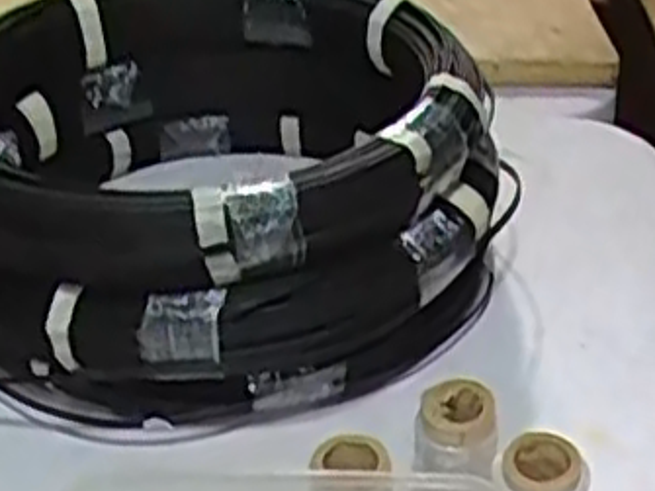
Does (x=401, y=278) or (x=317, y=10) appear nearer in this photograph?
(x=401, y=278)

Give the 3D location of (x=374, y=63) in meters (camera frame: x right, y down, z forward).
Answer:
(0.030, -0.113, 0.712)

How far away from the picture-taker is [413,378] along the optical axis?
594mm

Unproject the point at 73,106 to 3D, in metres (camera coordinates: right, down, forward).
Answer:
(-0.155, -0.085, 0.730)

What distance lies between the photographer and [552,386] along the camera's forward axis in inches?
22.93

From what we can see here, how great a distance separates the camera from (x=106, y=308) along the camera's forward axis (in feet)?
1.737

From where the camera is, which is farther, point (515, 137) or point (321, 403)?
point (515, 137)

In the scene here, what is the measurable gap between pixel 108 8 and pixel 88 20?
1.4 centimetres

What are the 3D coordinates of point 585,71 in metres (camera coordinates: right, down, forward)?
(0.204, -0.138, 0.885)

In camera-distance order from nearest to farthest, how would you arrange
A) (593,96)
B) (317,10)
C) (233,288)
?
(233,288)
(317,10)
(593,96)

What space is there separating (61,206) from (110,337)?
0.063m

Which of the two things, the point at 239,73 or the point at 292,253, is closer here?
the point at 292,253

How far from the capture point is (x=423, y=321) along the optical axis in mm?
572

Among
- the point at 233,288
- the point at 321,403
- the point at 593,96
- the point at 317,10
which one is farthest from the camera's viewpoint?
the point at 593,96

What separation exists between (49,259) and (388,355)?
0.550 ft

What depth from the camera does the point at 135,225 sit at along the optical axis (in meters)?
0.514

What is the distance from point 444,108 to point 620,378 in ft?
0.560

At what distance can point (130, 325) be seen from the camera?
529 millimetres

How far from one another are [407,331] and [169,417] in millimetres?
123

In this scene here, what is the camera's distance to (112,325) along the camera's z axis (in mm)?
530

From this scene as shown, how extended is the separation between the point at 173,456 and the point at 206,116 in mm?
277

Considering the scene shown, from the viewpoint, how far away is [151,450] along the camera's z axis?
1.846ft

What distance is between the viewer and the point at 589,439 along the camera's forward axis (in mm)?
554
